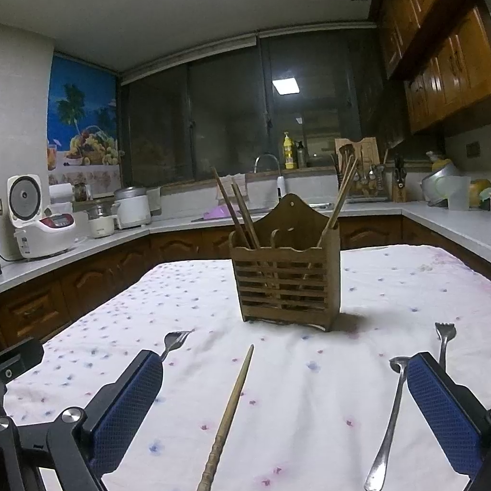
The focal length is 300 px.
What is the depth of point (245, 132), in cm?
207.6
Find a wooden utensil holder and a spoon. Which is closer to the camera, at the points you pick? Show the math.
Wooden utensil holder: pixel (291, 283), depth ≈ 39.9 cm
Spoon: pixel (373, 484), depth ≈ 15.9 cm
Comparison: 15.9 < 39.9
Answer: spoon
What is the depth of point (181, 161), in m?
2.205
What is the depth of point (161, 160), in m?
2.223
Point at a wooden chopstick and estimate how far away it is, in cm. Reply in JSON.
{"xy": [203, 490], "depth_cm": 16.4}
